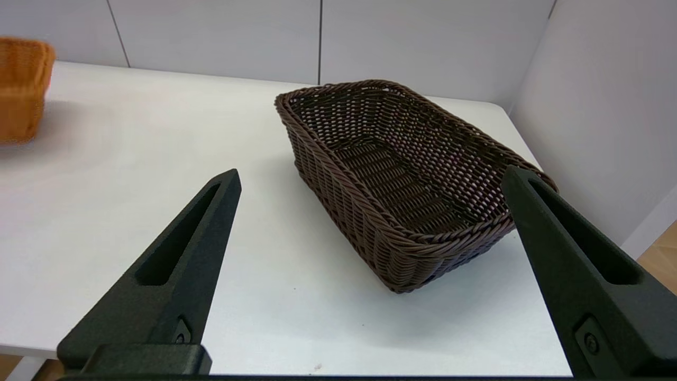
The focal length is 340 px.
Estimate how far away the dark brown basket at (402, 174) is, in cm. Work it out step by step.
Real span ≈ 19.4 cm
Opposite edges: (330, 216), (453, 115)
Span in the image = √((453 − 330)² + (216 − 115)²) = 159 px
Depth = focal length × real span ÷ span in the image = 340 × 19.4 ÷ 159 = 41.5 cm
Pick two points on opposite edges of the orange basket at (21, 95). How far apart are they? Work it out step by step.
Real span ≈ 15.1 cm
Opposite edges: (28, 39), (28, 142)
Span in the image = 142 − 39 = 103 px
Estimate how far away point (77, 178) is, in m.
0.42
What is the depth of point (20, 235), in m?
0.35
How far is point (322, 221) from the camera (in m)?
0.39
